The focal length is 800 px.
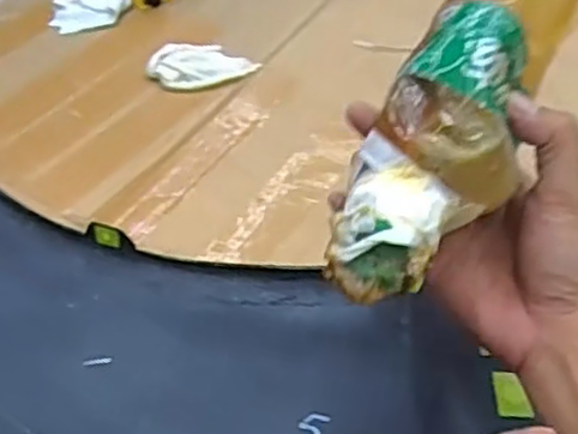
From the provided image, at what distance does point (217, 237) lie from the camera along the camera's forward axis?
2.378ft

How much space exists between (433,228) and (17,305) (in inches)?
14.84

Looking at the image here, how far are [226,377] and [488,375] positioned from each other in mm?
185

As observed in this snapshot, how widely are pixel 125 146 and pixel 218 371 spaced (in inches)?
13.20

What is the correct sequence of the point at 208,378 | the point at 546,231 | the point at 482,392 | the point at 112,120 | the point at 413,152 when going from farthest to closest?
the point at 112,120 → the point at 208,378 → the point at 482,392 → the point at 546,231 → the point at 413,152

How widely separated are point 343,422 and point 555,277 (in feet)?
0.621

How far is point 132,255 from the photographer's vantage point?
2.112ft

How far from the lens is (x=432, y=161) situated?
1.136 feet

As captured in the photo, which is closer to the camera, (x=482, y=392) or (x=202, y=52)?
(x=482, y=392)

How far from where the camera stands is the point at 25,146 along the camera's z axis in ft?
2.580

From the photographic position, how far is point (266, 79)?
2.884 ft

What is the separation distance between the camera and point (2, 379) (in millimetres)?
544

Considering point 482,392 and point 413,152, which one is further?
point 482,392

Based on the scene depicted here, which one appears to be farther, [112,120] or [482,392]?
[112,120]

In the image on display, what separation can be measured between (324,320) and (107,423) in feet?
0.566

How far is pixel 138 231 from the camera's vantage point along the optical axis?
0.727m

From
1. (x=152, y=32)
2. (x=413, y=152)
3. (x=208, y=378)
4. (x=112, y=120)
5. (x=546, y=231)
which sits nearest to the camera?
(x=413, y=152)

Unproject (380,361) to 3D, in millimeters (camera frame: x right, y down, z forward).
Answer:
(62, 99, 551)

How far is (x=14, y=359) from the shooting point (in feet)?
1.828

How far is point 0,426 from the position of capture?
51.8cm

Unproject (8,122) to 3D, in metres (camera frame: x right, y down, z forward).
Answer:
(-0.292, -0.098, 0.810)

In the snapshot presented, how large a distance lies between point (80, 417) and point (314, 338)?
172 mm

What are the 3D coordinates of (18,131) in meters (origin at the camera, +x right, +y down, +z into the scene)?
(-0.279, -0.088, 0.802)
